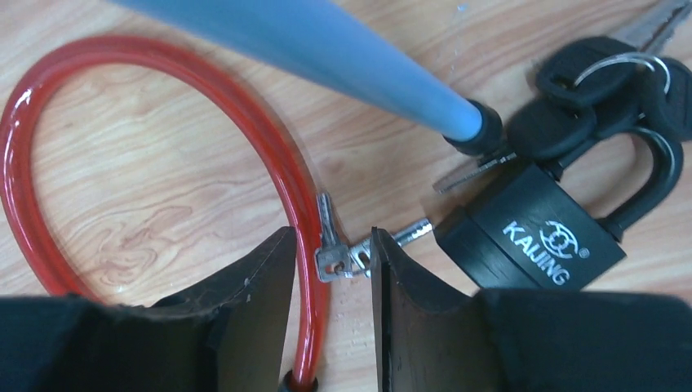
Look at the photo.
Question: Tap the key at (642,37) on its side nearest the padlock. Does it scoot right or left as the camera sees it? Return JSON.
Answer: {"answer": "right"}

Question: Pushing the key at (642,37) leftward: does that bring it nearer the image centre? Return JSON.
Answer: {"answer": "yes"}

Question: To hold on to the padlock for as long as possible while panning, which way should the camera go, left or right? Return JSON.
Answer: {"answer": "right"}

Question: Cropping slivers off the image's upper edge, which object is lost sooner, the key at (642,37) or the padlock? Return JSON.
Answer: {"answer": "the key"}

